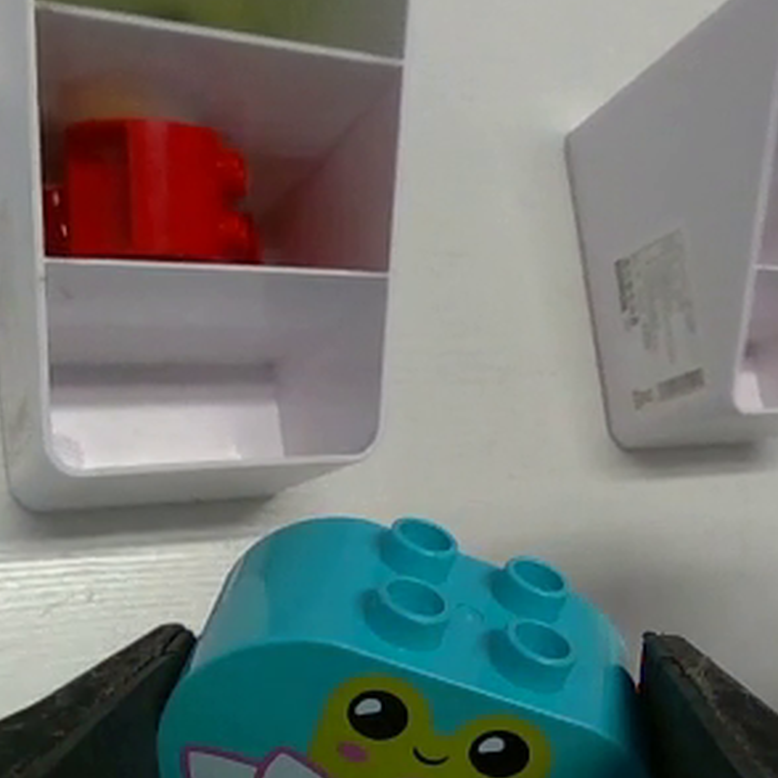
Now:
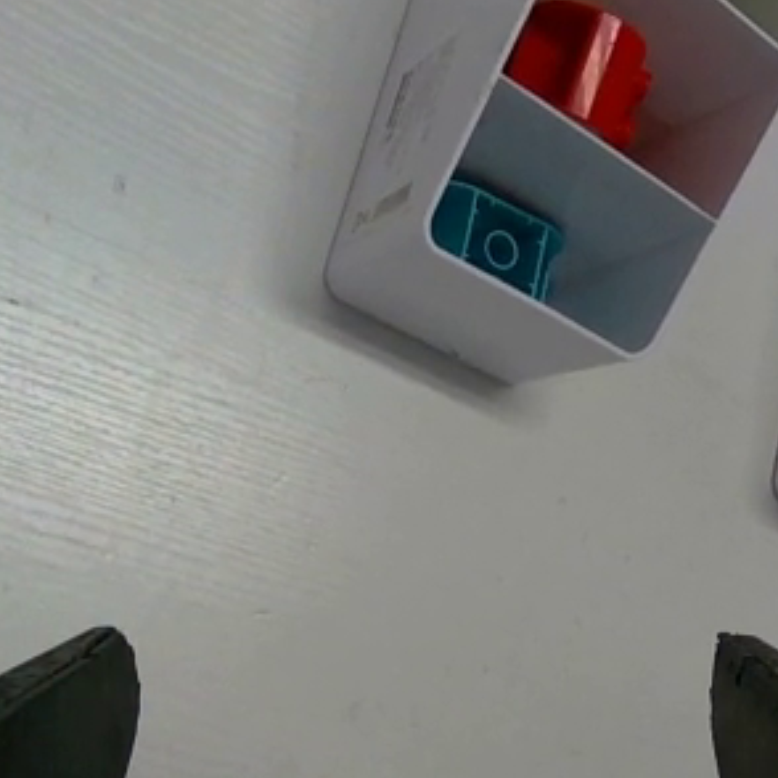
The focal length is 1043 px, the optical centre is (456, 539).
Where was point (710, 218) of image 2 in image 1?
[376, 274]
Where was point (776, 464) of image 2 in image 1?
[607, 412]
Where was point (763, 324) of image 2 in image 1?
[535, 273]
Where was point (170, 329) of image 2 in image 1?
out of view
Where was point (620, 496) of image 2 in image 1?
hidden
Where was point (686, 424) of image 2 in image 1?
[491, 426]
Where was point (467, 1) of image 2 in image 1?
[1, 151]
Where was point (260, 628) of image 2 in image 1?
out of view
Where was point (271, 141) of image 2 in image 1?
out of view
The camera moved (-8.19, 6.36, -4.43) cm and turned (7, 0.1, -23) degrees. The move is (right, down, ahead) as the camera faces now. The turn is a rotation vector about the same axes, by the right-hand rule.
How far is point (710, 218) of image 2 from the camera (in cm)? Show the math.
Match in image 1: (376, 274)
Lens distortion: small
Corrected for the turn = (376, 274) rotated by (-7, -0.1, 23) degrees = (459, 393)
Shift in x = 459 − 710 = -251 px
Pixels from centre = 459 − 456 = 3 px
Depth = (focal length × move right − pixels from centre × move ahead) / shift = (1043 × (-8.19) − 3 × (-4.43)) / (-251) = (-8542.17 − (-13.29)) / (-251) = -8528.88 / (-251) = 34.0 cm
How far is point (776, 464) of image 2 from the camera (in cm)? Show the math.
Match in image 1: (607, 412)
Lens distortion: small
Corrected for the turn = (607, 412) rotated by (-7, -0.1, 23) degrees = (617, 605)
Shift in x = 617 − 776 = -159 px
Pixels from centre = 617 − 456 = 161 px
Depth = (focal length × move right − pixels from centre × move ahead) / shift = (1043 × (-8.19) − 161 × (-4.43)) / (-159) = (-8542.17 − (-713.23)) / (-159) = -7828.94 / (-159) = 49.2 cm
